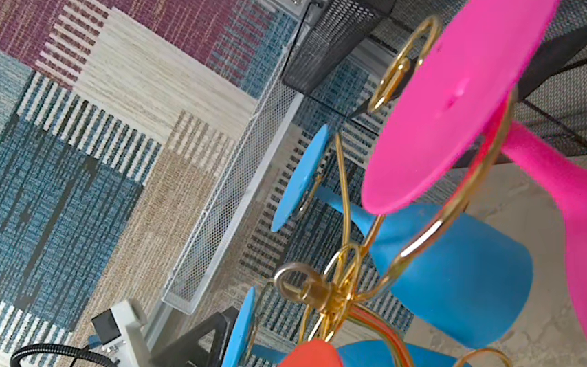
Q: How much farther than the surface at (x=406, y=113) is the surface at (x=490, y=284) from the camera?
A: 134 mm
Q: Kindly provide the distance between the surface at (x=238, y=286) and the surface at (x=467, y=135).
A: 736 mm
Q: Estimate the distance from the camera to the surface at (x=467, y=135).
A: 109 mm
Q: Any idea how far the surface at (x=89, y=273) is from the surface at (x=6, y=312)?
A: 138 mm
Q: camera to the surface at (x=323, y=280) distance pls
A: 210 mm
